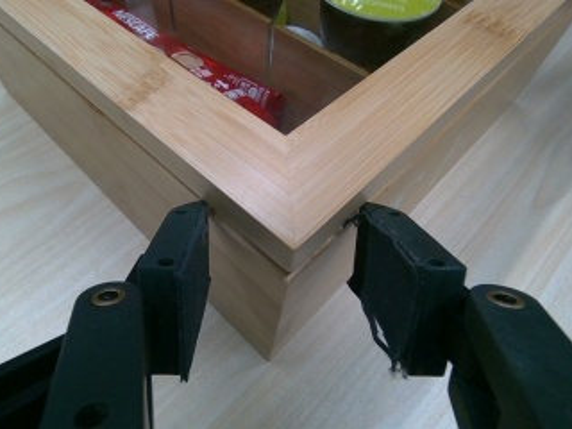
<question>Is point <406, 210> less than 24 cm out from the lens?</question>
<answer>Yes</answer>
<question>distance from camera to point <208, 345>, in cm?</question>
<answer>15.4 cm</answer>
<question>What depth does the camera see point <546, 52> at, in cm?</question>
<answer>21.7 cm</answer>
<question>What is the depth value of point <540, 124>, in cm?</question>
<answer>24.8 cm</answer>
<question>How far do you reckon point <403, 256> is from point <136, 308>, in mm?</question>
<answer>48 mm</answer>
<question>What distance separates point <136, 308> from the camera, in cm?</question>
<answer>6.2 cm</answer>
